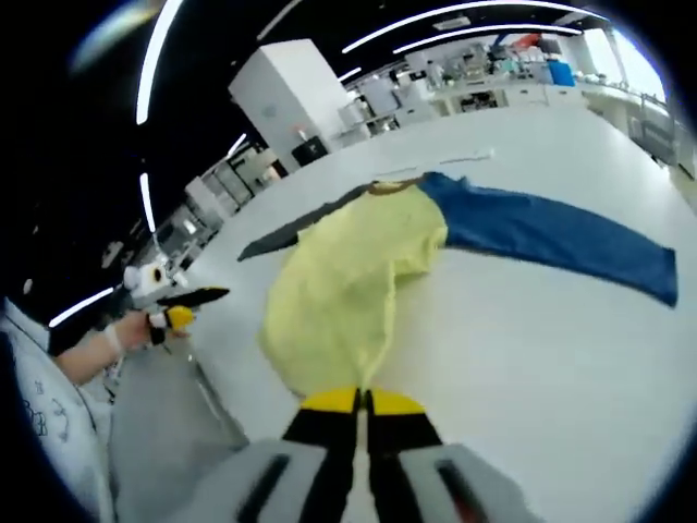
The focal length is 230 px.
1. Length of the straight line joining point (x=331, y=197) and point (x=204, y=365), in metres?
Approximately 0.51 m.
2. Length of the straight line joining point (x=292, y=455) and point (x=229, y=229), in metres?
Approximately 1.51 m.
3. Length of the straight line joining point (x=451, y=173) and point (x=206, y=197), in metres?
Approximately 5.97 m.
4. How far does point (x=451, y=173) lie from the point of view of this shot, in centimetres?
Approximately 37 cm.
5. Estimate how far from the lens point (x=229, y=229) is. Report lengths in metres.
About 1.27 m from the camera.
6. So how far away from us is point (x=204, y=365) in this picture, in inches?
15 in, roughly.
